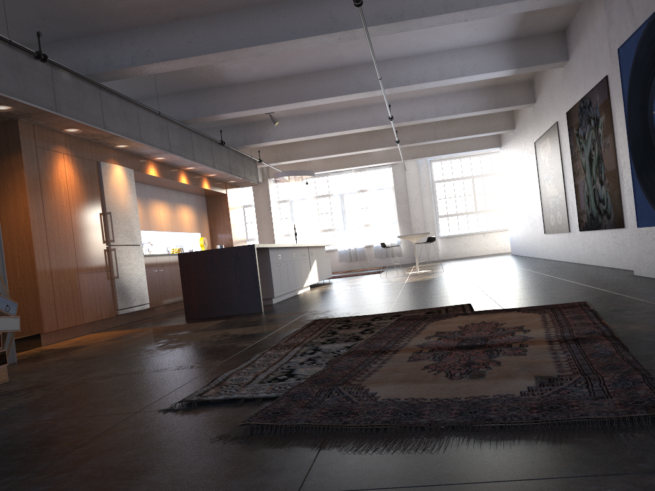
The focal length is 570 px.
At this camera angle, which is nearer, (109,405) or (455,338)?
(109,405)

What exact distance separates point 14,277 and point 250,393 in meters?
5.20

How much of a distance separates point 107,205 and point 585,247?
308 inches

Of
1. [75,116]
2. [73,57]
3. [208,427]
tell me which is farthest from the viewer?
[73,57]

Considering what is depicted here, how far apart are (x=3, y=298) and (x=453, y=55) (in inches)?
312

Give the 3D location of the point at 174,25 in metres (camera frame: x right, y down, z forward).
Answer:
(-2.33, -3.05, 7.42)

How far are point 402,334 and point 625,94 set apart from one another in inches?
173

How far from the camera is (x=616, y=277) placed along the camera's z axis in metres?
6.93

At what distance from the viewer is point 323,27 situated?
7165 mm

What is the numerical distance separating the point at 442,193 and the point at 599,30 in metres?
13.5

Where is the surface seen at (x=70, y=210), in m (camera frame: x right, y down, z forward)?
(-3.74, -0.64, 7.51)

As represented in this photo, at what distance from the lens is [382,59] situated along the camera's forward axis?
9.86m

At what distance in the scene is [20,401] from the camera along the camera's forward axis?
11.7ft

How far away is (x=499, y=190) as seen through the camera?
21.1m

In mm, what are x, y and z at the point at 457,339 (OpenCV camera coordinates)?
(717, 549, 3827)

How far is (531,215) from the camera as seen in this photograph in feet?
47.3

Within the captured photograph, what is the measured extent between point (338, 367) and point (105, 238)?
20.3 ft

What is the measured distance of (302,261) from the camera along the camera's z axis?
11.4 metres

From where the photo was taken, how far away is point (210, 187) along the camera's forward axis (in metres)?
12.7

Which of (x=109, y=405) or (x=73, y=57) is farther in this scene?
(x=73, y=57)

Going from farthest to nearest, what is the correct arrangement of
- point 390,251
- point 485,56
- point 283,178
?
1. point 390,251
2. point 283,178
3. point 485,56

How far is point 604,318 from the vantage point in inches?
162

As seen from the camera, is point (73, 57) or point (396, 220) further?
point (396, 220)
